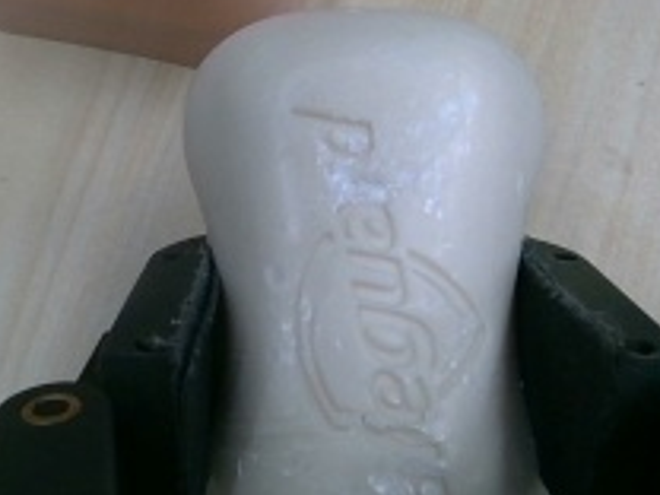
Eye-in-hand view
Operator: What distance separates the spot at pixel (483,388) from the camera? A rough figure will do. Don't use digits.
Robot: Seven centimetres
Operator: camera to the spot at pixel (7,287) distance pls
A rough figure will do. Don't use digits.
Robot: Fifteen centimetres
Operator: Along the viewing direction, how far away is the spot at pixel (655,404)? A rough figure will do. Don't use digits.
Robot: Seven centimetres
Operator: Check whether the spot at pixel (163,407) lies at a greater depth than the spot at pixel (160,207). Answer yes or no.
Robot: No
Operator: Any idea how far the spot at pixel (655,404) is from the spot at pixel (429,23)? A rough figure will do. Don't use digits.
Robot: Five centimetres
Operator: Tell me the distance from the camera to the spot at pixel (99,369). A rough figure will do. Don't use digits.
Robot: Seven centimetres
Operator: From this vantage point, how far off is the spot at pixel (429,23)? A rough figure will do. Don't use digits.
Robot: Eight centimetres
